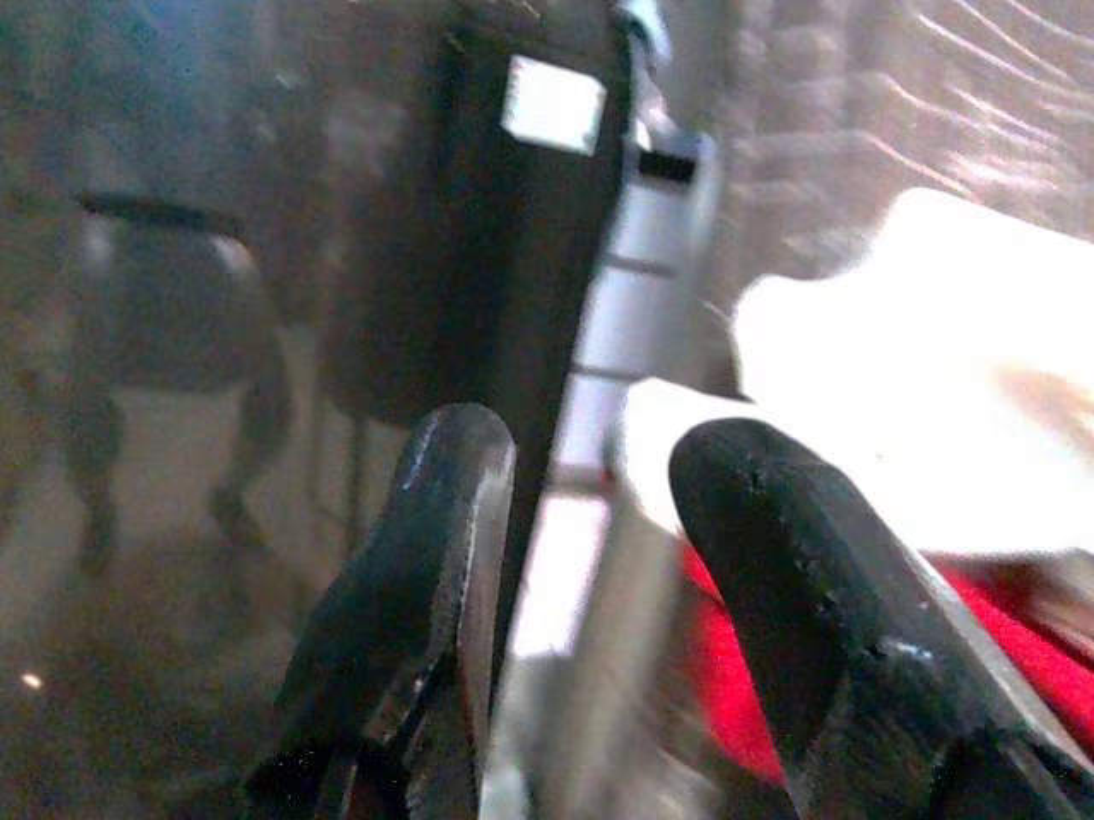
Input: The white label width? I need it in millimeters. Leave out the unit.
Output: 68
